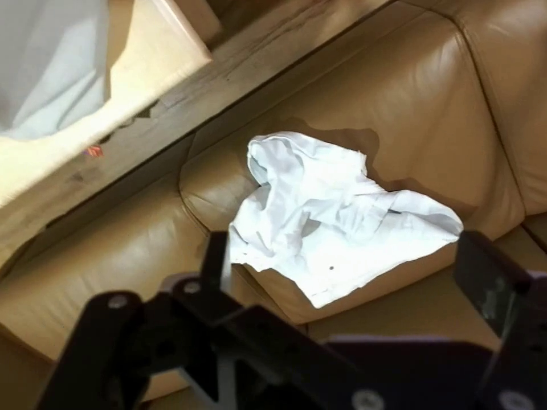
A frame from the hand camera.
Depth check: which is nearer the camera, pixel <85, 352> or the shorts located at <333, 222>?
pixel <85, 352>
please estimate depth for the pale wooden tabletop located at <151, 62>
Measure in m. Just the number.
0.685
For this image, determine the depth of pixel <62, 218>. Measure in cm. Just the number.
121.5
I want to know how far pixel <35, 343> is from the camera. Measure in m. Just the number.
0.991
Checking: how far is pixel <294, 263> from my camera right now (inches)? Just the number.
34.3
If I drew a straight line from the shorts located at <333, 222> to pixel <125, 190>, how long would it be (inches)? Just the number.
22.0
